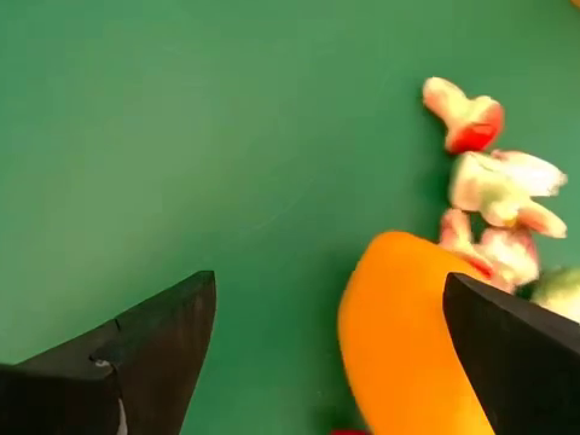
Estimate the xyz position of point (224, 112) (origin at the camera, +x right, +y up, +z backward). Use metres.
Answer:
(-0.027, 0.043, -0.161)

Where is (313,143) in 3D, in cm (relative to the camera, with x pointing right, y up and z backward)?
(1.0, 3.2, -17.1)

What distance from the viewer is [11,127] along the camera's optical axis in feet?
0.452

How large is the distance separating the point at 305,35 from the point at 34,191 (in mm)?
129

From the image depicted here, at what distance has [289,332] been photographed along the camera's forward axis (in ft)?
0.510

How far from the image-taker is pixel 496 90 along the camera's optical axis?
0.676ft

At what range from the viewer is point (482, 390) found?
82 millimetres

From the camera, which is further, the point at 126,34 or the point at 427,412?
the point at 126,34

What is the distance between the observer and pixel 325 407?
0.508ft

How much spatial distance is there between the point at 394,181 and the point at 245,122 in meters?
0.072

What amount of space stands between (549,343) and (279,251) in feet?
0.344

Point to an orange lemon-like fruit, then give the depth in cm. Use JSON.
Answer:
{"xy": [405, 338], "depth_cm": 11.3}

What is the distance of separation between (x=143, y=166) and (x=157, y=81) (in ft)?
0.116

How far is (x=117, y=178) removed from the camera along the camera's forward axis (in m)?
0.146

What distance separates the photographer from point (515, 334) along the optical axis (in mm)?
73

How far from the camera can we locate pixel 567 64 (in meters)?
0.225

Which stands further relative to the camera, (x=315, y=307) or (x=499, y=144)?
(x=499, y=144)
